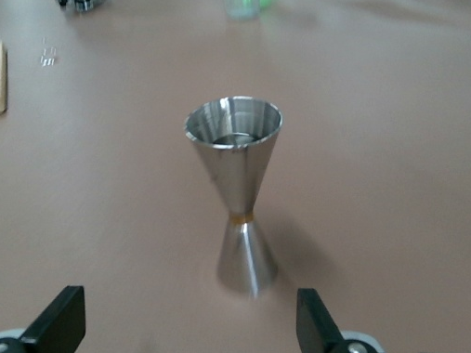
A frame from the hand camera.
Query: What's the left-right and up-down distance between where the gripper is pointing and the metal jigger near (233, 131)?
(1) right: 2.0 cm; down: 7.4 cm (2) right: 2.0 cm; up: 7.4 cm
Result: 2
